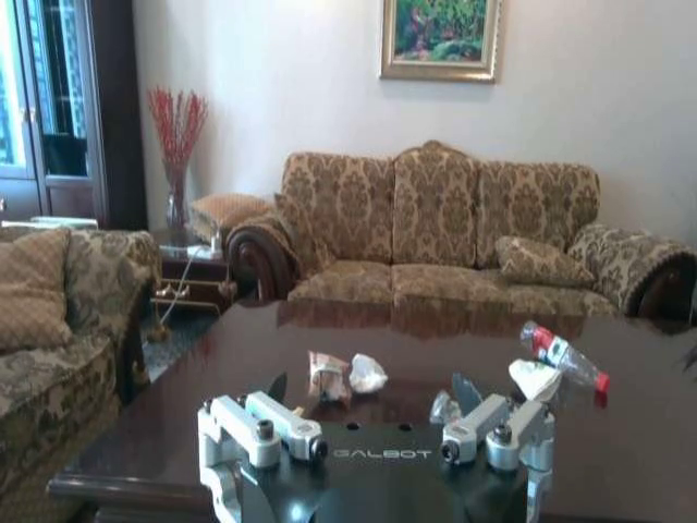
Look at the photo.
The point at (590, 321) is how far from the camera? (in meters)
1.27 m
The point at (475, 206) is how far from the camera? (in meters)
2.24 m
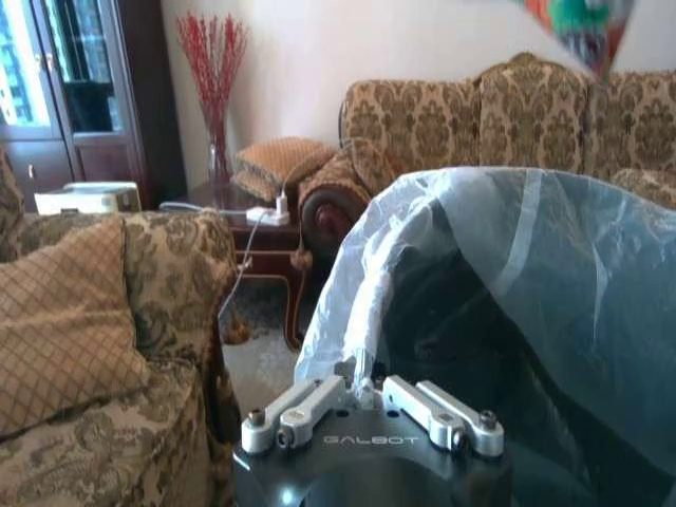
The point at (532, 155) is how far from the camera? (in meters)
1.77 m
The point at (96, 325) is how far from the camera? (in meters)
0.82 m
